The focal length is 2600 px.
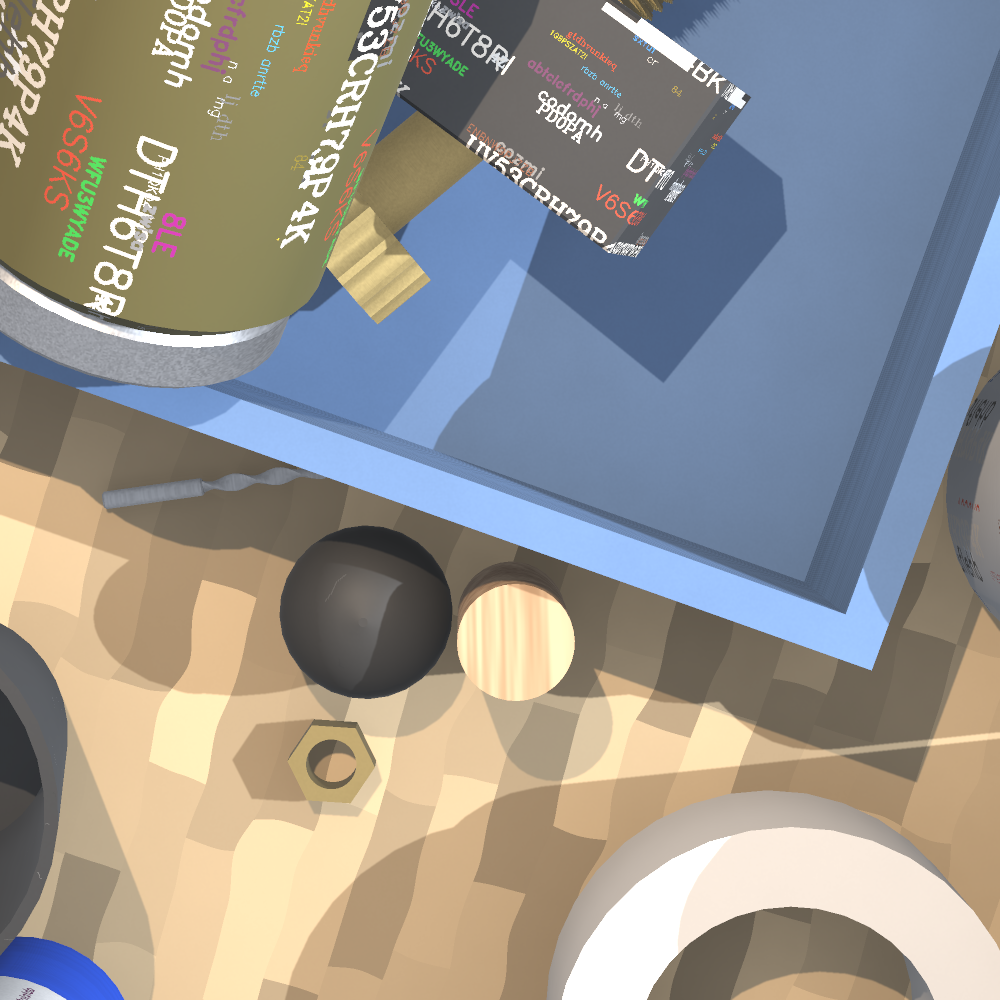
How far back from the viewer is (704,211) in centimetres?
65.6

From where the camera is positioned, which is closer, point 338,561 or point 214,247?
point 214,247

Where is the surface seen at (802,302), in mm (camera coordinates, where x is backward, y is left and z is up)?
(-658, -77, 50)

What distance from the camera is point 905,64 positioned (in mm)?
654

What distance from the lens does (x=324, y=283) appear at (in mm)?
656

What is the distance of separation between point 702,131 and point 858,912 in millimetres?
191

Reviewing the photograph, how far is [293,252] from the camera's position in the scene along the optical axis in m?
0.55

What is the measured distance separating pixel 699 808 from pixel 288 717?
0.11m

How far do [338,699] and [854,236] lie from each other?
176 mm

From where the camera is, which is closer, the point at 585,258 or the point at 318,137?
the point at 318,137

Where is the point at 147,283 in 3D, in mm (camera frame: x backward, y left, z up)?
(-540, 73, 45)

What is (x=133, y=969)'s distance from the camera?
671 millimetres

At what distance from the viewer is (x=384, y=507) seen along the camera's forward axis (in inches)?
26.11

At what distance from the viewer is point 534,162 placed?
1.905 ft

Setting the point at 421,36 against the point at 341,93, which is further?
the point at 421,36

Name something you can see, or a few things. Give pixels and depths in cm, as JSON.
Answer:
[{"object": "cylinder", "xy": [514, 632], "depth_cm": 61.0}, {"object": "nut", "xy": [323, 787], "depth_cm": 65.8}]

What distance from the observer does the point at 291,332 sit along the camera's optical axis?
25.85 inches

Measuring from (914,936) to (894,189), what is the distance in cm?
18.6
